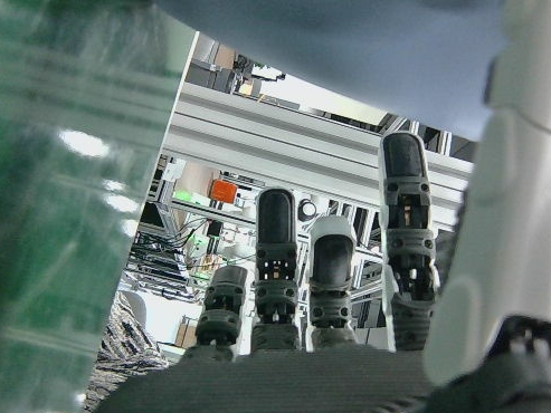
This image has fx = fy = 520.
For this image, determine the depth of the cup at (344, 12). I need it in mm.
137 mm.
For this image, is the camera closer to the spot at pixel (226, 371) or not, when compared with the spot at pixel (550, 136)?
No.
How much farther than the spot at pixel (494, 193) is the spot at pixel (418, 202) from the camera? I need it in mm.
122 mm.
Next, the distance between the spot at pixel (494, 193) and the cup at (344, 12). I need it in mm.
77 mm.
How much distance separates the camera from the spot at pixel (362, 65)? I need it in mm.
148 mm.
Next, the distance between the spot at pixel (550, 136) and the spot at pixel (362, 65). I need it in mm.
78 mm.
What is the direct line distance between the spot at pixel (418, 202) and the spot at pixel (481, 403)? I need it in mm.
138 mm.
